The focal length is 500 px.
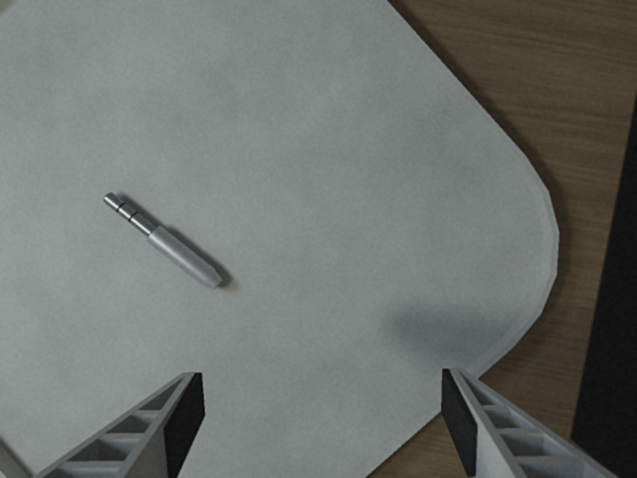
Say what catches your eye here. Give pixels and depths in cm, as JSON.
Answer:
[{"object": "tray", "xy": [287, 202], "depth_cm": 25.0}, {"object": "plug", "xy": [167, 244], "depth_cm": 24.0}]

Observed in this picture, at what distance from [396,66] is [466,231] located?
89mm

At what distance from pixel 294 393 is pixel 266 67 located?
0.539ft

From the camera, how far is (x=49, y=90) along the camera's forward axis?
25.1 cm

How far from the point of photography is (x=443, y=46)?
0.823 ft

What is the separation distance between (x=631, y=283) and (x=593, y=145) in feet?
2.955

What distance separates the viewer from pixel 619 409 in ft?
3.275

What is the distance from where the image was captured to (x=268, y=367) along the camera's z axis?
25.0 cm

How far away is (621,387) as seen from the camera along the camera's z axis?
3.273 ft

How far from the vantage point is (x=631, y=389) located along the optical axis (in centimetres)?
99.7

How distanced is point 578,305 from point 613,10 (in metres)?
0.149

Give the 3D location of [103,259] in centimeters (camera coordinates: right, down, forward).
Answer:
(-10.9, 1.0, 25.1)

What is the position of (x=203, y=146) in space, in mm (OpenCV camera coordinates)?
(-58, -46, 250)

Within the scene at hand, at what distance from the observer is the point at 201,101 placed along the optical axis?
25.0 centimetres

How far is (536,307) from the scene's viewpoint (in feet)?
0.780
